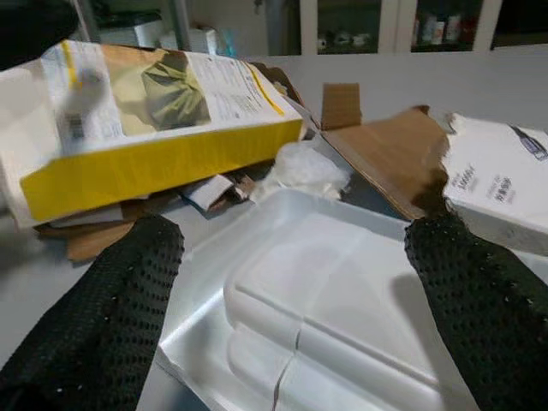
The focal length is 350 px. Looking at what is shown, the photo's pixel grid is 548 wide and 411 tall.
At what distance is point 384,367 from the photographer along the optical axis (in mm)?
93

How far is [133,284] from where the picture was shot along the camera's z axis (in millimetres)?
68

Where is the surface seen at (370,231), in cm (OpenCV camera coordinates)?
(4.4, 1.4, 15.6)

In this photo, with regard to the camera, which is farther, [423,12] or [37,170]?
[423,12]

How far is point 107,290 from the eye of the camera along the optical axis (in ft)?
0.20

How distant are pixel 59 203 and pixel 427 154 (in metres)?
0.22

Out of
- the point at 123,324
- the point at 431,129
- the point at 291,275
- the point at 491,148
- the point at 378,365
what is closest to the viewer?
the point at 123,324

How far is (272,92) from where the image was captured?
0.25 meters

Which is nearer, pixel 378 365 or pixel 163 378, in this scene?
pixel 378 365

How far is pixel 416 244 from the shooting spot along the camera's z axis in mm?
97

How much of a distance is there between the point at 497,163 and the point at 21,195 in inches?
9.05

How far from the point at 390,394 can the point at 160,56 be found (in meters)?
0.22

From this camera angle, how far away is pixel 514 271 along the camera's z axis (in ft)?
0.22

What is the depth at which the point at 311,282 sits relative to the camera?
4.68 inches

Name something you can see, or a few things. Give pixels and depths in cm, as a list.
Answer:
- white plastic tray (342,318): 10.6 cm

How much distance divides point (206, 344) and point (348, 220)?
3.19 inches

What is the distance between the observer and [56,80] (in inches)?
7.18

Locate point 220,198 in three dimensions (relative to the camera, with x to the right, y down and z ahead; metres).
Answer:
(-0.034, -0.001, 0.220)
